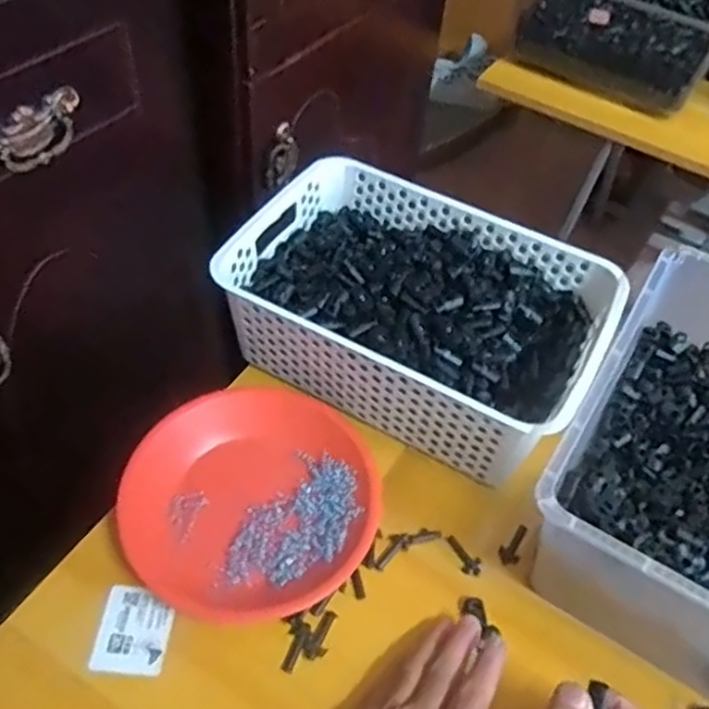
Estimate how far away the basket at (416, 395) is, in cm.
61.1
